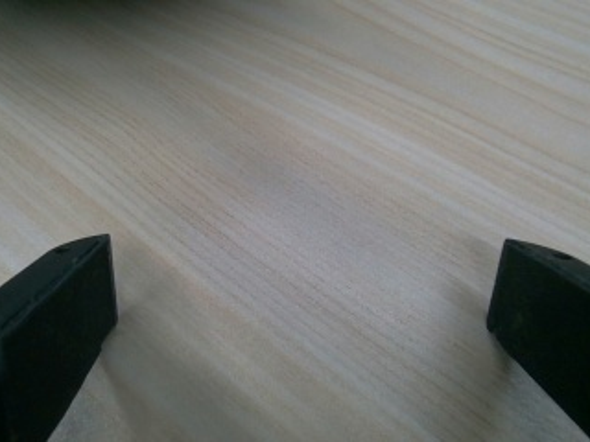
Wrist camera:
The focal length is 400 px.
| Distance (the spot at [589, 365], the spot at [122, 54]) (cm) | 16 |
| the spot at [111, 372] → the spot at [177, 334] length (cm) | 2 |
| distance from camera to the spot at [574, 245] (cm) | 12 |
